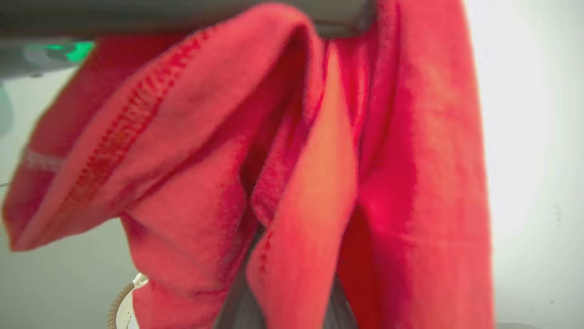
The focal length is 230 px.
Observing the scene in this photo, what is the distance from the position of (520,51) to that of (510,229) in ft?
1.194

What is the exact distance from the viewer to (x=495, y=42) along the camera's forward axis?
1.317ft

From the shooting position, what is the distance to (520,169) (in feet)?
1.413

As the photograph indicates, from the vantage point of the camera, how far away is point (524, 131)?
41.0 cm

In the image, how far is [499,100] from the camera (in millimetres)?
424

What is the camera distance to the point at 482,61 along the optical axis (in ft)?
1.390

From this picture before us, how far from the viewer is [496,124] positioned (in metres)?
0.439

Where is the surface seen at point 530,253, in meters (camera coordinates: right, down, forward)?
(0.529, 0.157, 0.455)

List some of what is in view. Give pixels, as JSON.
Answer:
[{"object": "clothing", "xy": [292, 160]}]

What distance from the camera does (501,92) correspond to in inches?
16.46

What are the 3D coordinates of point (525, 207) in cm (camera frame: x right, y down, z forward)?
(49.7, 5.5, 44.1)

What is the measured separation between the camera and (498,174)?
459mm
